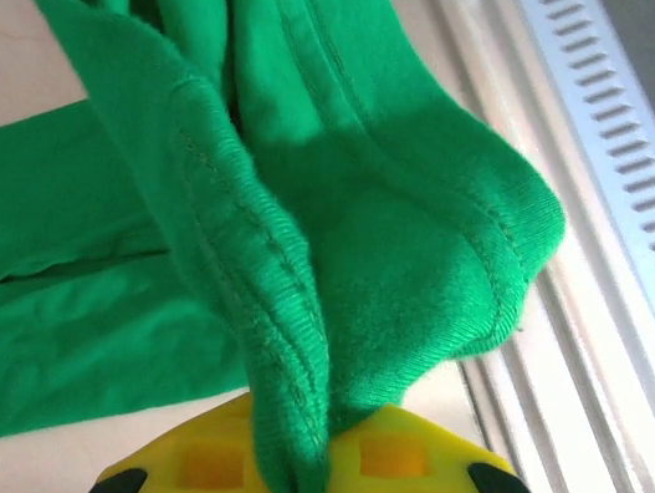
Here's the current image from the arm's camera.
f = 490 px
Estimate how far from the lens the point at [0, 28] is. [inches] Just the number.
15.2
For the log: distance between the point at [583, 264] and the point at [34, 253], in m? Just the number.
0.362
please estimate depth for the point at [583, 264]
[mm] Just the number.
275
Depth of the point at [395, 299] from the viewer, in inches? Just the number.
3.2
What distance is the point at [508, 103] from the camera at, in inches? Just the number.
11.5
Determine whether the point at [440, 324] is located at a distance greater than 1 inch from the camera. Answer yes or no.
Yes
